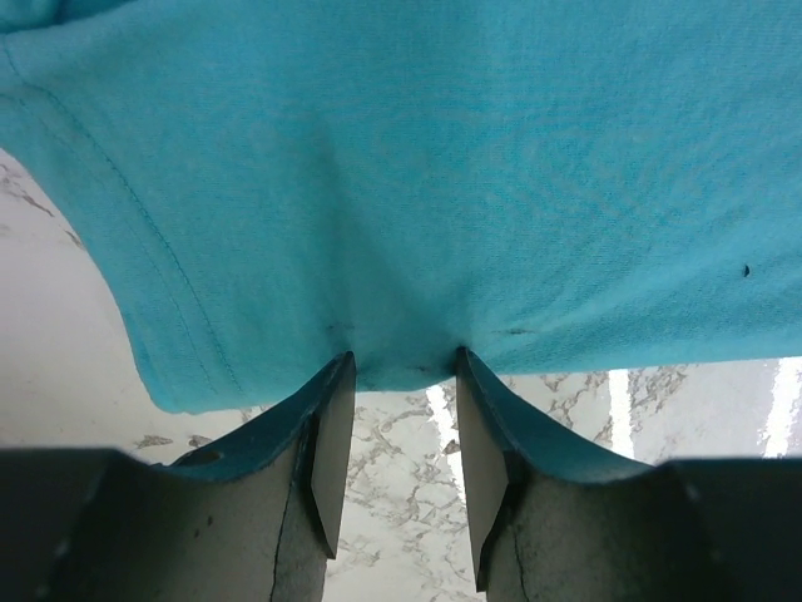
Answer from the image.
- the cloth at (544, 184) along-axis offset from the fingertips (cm): 1.8
- sideways alignment to the cloth (cm): right 3.5
